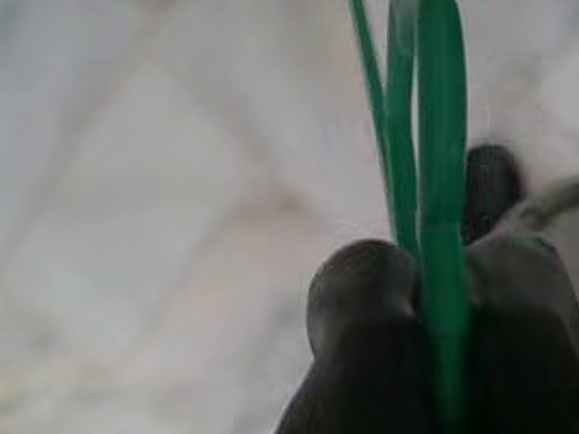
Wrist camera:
the surface at x=181, y=104 camera distance = 60.5 cm
distance camera to the surface at x=464, y=317 = 7.2 cm
measured depth of the surface at x=251, y=235 = 61.8 cm
the surface at x=232, y=41 camera distance = 58.9 cm
the surface at x=557, y=142 camera range = 56.8 cm
range to the surface at x=266, y=126 = 59.9 cm
the surface at x=547, y=165 observed depth = 57.2 cm
distance between the surface at x=251, y=235 and the surface at x=232, y=41 = 16.7 cm
